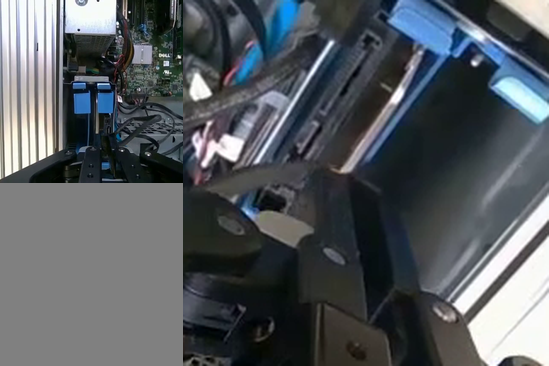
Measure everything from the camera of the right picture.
(1) how much further is the spot at [252, 58] than the disk at [340, 114] from the cam
A rough figure will do. Spell it out.
Solution: Six centimetres.
(2) How far back from the lens is the spot at [452, 164]? A rough figure will do. Spell it out.
Solution: Twenty-six centimetres.
(3) Which of the spot at [326, 161] or the spot at [275, 278] is the shorter distance from the camera?
Solution: The spot at [275, 278].
(4) Estimate depth: the spot at [297, 89]. A rough figure will do. Spell it out.
Solution: Twenty centimetres.
(5) Tell me the distance between the spot at [265, 291] and the disk at [340, 114]. A rough figure will do. Spell it out.
Solution: Nine centimetres.
(6) the spot at [265, 291] further than 7 centimetres from cam
(yes/no)
Solution: Yes.
